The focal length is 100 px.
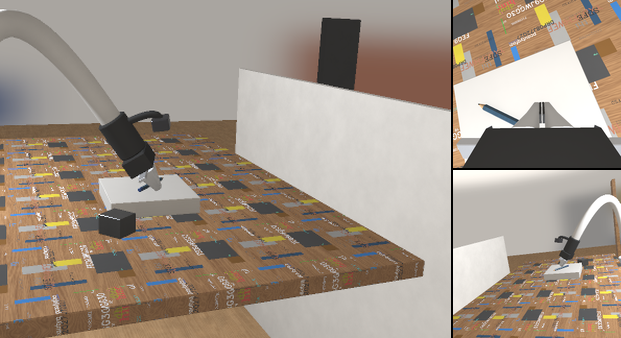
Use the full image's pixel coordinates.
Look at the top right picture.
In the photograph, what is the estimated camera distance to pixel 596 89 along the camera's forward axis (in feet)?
0.489

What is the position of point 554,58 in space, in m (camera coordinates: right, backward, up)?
(0.022, -0.133, 0.032)

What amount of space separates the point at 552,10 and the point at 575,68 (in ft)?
0.405

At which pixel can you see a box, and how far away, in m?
(528, 87), 0.134 m

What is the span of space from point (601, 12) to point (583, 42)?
56mm

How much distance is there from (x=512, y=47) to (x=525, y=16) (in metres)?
0.062

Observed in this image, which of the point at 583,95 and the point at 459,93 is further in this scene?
the point at 459,93

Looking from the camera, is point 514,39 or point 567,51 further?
point 514,39

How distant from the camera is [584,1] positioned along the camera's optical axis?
0.569 feet

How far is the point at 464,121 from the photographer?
0.142 m

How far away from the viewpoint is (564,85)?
4.96 inches

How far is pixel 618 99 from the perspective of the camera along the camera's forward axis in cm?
14.2

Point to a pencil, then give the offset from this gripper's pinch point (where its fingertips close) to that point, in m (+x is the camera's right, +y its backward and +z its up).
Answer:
(499, 114), offset (-0.052, -0.005, -0.011)

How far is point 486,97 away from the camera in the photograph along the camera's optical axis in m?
0.142

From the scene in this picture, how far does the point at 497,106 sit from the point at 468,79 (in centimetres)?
6.1

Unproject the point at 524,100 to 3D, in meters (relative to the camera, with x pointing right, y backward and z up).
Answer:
(-0.015, -0.131, -0.021)

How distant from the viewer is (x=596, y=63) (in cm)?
15.5

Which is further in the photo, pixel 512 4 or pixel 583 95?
pixel 512 4

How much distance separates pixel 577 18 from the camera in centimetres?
17.1
